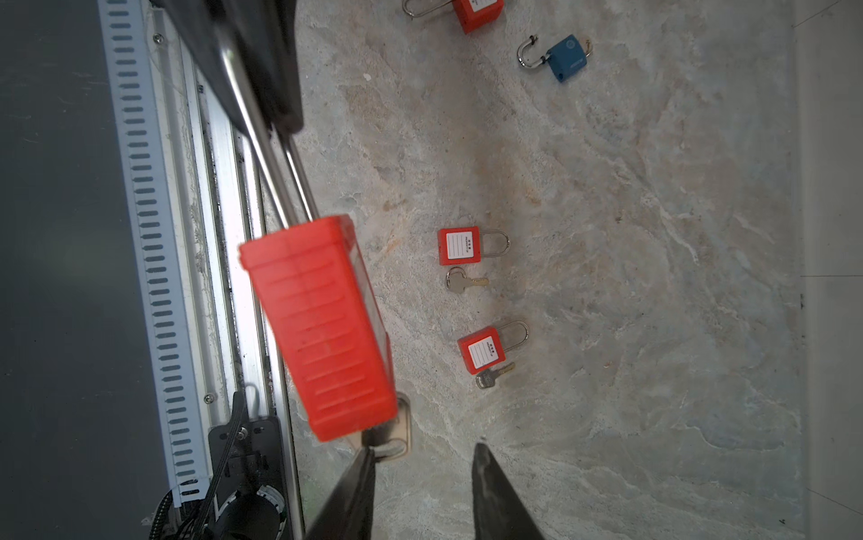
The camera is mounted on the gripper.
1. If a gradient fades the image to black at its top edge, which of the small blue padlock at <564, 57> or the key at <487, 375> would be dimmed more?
The small blue padlock
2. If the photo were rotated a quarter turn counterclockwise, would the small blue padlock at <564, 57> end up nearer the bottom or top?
Top
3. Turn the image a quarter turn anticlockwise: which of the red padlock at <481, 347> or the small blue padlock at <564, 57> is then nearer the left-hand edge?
The small blue padlock
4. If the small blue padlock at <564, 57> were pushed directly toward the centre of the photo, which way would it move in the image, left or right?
Left
